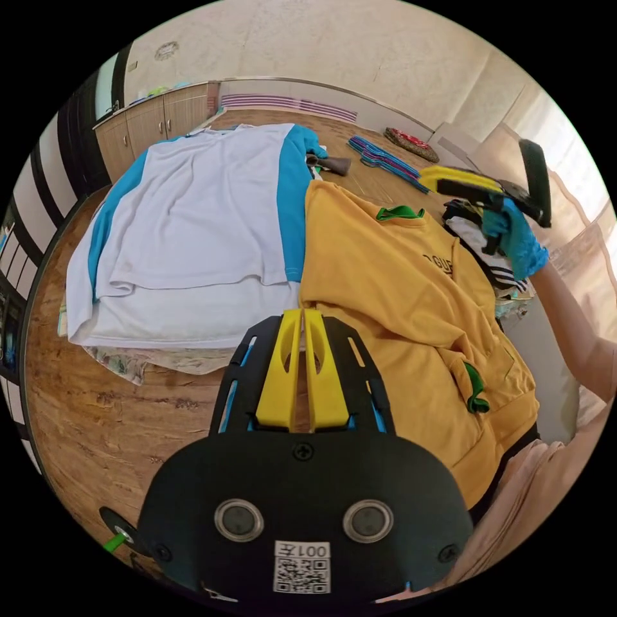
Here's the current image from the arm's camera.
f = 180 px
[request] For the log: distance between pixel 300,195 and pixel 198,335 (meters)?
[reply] around 0.274 m
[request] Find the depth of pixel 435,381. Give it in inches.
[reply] around 7.5 in
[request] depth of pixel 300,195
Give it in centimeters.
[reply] around 27.7 cm
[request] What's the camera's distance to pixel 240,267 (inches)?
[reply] around 8.6 in
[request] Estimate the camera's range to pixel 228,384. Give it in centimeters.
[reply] around 7.1 cm
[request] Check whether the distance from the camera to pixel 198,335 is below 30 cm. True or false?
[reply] true
